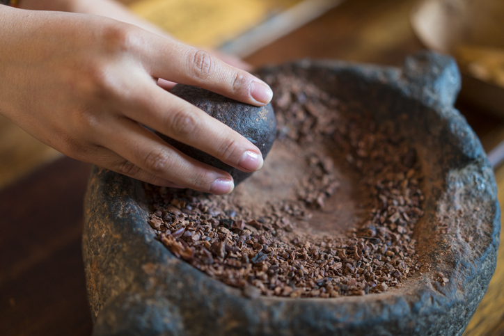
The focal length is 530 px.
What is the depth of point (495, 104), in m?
0.412
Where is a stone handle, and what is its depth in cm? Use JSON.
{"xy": [432, 78], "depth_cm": 35.6}
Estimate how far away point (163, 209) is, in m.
0.282
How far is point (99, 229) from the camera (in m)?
0.262
